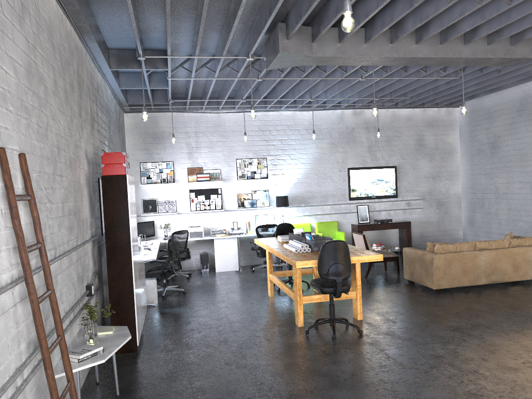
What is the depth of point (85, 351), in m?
3.705
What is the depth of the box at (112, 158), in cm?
530.7
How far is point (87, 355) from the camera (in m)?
3.712
